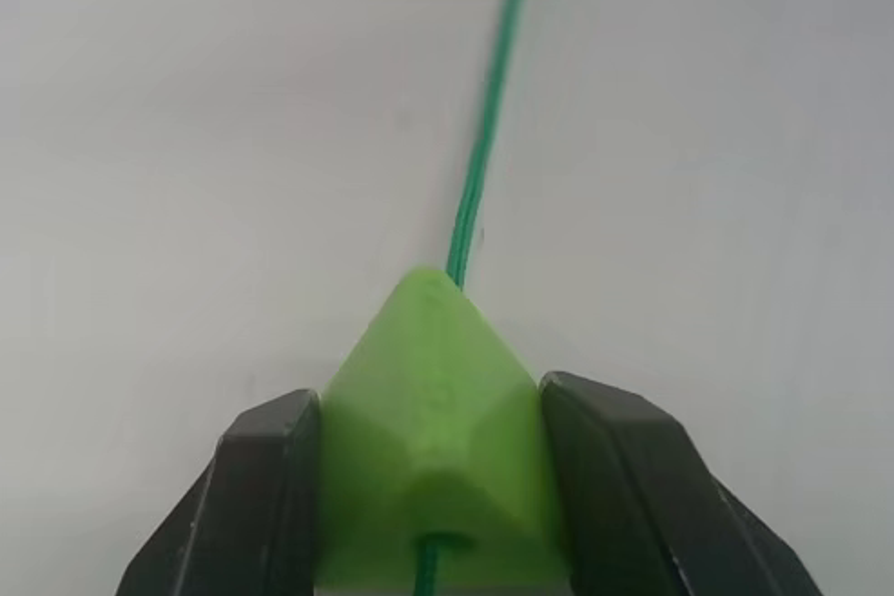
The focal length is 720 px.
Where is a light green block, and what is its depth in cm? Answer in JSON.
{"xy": [430, 451], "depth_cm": 7.6}
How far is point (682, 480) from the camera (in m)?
0.066
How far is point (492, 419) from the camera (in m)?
0.082
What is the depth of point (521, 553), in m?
0.082
